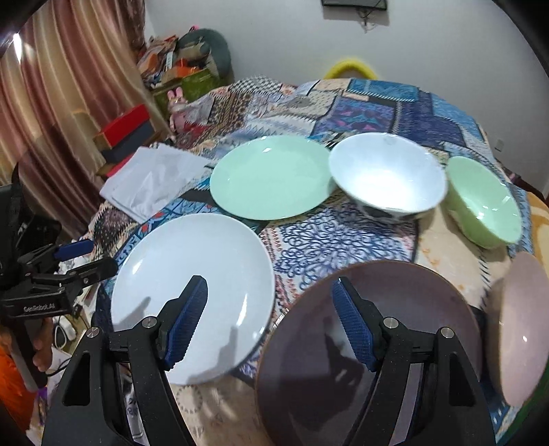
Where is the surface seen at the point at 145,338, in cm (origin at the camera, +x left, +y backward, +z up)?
(4.6, -6.2, -4.1)

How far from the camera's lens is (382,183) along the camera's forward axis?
0.767 feet

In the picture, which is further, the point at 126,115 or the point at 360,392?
the point at 126,115

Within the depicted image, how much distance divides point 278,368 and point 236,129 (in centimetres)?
80.0

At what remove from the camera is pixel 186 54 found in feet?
3.45

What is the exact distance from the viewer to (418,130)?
1.257ft

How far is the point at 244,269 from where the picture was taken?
199 mm

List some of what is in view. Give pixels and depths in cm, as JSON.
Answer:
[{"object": "patchwork cloth", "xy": [343, 233], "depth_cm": 20.2}]

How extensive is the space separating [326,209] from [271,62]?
143.6 centimetres

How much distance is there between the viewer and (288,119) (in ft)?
1.57

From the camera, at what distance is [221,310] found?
18.3cm

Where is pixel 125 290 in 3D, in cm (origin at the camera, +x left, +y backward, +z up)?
(16.2, -19.4, -7.1)

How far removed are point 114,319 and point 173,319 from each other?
0.17 metres

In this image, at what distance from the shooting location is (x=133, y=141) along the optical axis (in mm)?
756

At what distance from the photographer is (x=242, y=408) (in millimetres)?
118

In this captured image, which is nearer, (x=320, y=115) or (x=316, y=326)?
(x=316, y=326)

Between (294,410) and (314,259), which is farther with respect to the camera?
(314,259)
